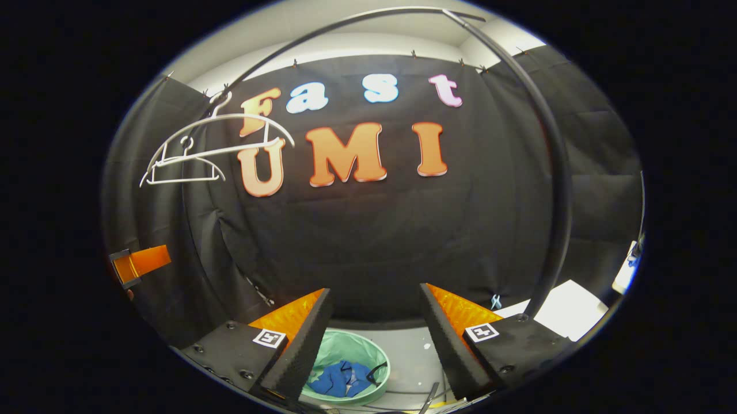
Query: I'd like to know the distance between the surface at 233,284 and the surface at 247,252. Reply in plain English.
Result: A string stretched from the surface at 233,284 to the surface at 247,252 would measure 261mm.
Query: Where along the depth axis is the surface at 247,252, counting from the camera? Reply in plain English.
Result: The surface at 247,252 is at a depth of 926mm.
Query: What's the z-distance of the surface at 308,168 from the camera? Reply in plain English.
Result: The surface at 308,168 lies at roughly 821mm from the camera.
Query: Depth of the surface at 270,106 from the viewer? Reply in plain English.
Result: Along the camera's viewing axis, the surface at 270,106 is 770mm out.
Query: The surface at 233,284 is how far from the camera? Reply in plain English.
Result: The camera is separated from the surface at 233,284 by 776mm.
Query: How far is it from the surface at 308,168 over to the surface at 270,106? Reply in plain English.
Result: The actual distance between the surface at 308,168 and the surface at 270,106 is close to 529mm.
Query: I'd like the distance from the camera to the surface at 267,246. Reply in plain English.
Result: Looking through the camera, the surface at 267,246 is about 897mm away.
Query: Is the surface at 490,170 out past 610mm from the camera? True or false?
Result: True
